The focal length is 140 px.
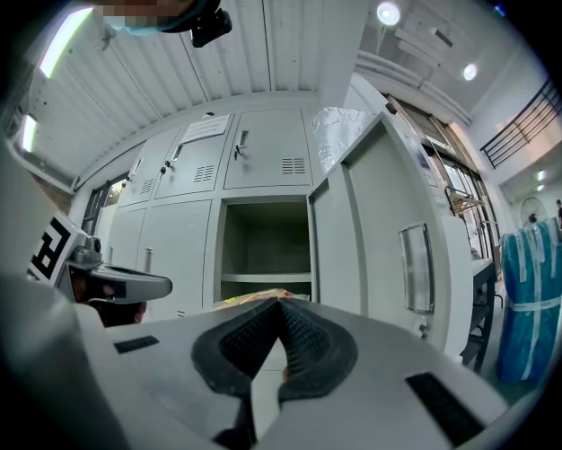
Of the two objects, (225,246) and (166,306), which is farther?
(225,246)

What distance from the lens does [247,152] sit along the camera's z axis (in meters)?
0.41

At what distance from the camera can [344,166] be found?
22.2cm

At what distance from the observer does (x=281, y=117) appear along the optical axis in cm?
46.7

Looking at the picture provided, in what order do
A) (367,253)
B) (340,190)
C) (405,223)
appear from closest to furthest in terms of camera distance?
(405,223)
(367,253)
(340,190)

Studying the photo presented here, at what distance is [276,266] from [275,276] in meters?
0.35

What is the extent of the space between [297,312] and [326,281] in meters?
0.21

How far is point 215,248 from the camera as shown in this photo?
0.32 meters

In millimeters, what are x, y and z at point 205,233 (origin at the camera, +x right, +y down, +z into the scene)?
(-203, 23, 335)

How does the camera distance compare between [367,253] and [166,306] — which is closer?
[367,253]

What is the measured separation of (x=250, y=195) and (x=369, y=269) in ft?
1.06

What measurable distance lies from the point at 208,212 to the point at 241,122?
39.9cm

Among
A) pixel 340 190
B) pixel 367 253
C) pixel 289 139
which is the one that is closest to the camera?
pixel 367 253

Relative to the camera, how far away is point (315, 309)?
0.09m

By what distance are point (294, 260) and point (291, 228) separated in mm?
176

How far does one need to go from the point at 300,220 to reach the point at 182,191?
488 millimetres

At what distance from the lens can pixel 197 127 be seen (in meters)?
0.48

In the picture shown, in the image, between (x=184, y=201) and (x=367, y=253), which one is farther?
(x=184, y=201)

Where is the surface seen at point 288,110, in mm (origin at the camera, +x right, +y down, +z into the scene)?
(32, -486, 480)

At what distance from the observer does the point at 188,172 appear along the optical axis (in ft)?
1.32

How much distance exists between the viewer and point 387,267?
140mm

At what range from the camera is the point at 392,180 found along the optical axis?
0.449ft

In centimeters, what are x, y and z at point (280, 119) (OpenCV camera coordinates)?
(-0.2, -42.3, 46.3)
